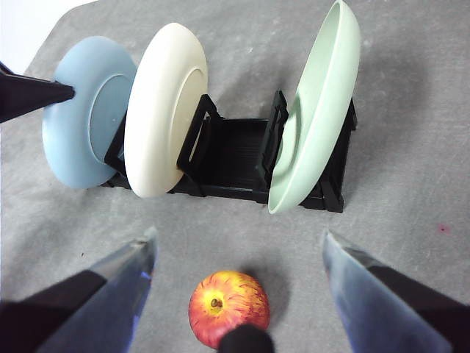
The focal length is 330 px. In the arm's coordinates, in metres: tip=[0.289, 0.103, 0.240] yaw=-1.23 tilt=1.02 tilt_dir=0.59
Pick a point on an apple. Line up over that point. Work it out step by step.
Apple: at (229, 299)
Spot straight below the gripper: (326, 332)
Gap right in the picture ~ -0.072 m
Gap up in the picture ~ 0.019 m
Picture right, in the arm's axes = (cos(yaw), sin(yaw)) = (cos(-1.23), sin(-1.23)) = (0.334, -0.942)
Picture up, in the arm's axes = (-sin(yaw), cos(yaw)) = (0.942, 0.334)
Move = gap right * picture right + gap up * picture up = -0.072 * (0.334, -0.942) + 0.019 * (0.942, 0.334) = (-0.006, 0.074) m
New position = tip + move = (0.289, 0.103) + (-0.006, 0.074) = (0.283, 0.177) m
Length of the move = sqrt((-0.006)**2 + 0.074**2) = 0.074 m
Lined up already (within 0.02 m)? 0.074 >= 0.02, so no
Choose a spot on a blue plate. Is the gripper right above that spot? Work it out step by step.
Blue plate: at (81, 125)
Spot straight below the gripper: (326, 332)
Gap right in the picture ~ -0.220 m
Gap up in the picture ~ 0.198 m
Picture right, in the arm's axes = (cos(yaw), sin(yaw)) = (cos(-1.23), sin(-1.23)) = (0.334, -0.942)
Picture up, in the arm's axes = (-sin(yaw), cos(yaw)) = (0.942, 0.334)
Move = gap right * picture right + gap up * picture up = -0.220 * (0.334, -0.942) + 0.198 * (0.942, 0.334) = (0.113, 0.273) m
New position = tip + move = (0.289, 0.103) + (0.113, 0.273) = (0.402, 0.376) m
Length of the move = sqrt(0.113**2 + 0.273**2) = 0.295 m
Lined up (within 0.02 m)? 0.295 >= 0.02, so no
